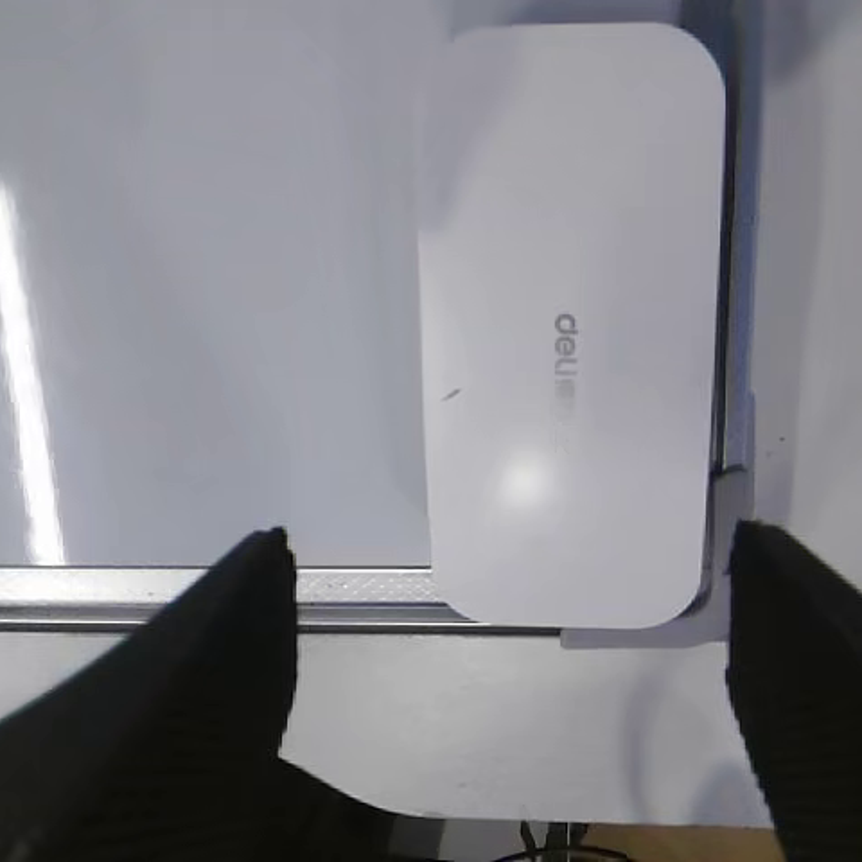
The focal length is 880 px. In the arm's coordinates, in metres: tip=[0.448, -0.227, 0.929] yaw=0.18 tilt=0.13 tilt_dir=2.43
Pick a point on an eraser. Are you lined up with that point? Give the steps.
Eraser: at (570, 324)
Where the gripper would land: (528, 411)
Offset right in the picture ≈ 0.009 m
Offset up in the picture ≈ 0.020 m
Picture right, in the arm's axes = (cos(yaw), sin(yaw)) = (cos(0.18), sin(0.18)) = (0.984, 0.179)
Picture up, in the arm's axes = (-sin(yaw), cos(yaw)) = (-0.179, 0.984)
Move = offset right * picture right + offset up * picture up = 0.009 * (0.984, 0.179) + 0.020 * (-0.179, 0.984) = (0.005, 0.021) m
Target = tip + move = (0.448, -0.227) + (0.005, 0.021) = (0.453, -0.206) m
Distance to move = sqrt(0.005^2 + 0.021^2) = 0.022 m
Lined up (within 0.02 m)? 0.022 >= 0.02, so no
